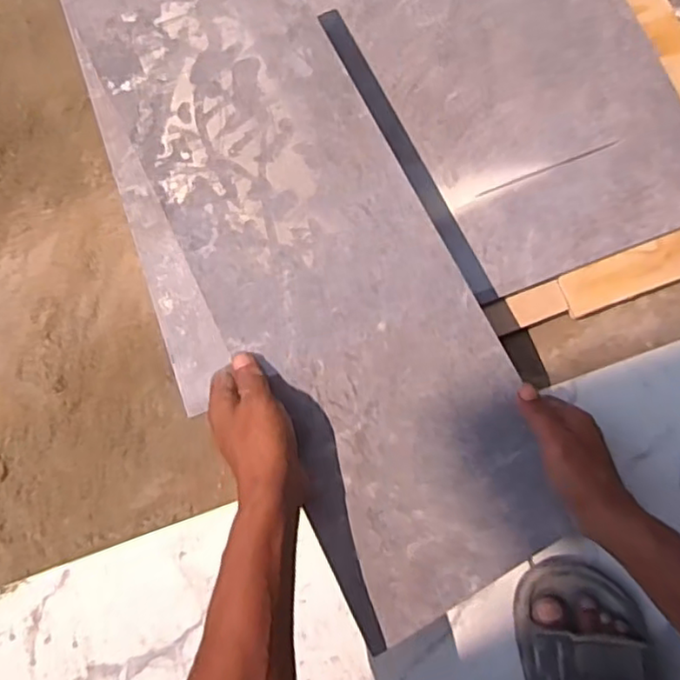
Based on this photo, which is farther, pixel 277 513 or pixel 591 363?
pixel 591 363

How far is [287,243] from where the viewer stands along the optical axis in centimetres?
56.2

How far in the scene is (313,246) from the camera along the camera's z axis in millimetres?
561

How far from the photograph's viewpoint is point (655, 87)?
0.66 metres

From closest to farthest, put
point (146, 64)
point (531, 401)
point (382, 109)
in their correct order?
point (531, 401)
point (146, 64)
point (382, 109)

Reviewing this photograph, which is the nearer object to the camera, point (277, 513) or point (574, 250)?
point (277, 513)

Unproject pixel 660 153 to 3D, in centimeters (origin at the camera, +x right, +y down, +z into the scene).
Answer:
(34.7, -20.1, 64.7)

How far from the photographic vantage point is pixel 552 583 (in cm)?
57.1

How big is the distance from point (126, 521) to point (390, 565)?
0.28 meters

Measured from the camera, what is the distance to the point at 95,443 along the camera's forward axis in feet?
2.31

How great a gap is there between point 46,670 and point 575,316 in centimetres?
58.4

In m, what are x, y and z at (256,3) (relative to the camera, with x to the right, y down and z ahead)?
(-0.080, -0.324, 0.599)

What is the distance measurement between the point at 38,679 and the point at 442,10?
768 mm

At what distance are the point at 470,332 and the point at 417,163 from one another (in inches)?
8.51

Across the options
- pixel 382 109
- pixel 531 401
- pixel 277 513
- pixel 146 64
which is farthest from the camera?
pixel 382 109

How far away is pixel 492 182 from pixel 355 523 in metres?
0.37

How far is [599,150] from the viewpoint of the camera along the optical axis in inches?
25.36

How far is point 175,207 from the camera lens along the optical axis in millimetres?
569

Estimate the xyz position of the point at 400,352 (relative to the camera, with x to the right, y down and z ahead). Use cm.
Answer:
(5.2, 1.0, 54.4)

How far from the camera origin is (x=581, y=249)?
637 millimetres

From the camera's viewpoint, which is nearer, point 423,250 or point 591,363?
point 423,250

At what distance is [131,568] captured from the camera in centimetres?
63.1

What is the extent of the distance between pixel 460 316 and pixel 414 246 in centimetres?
7.4
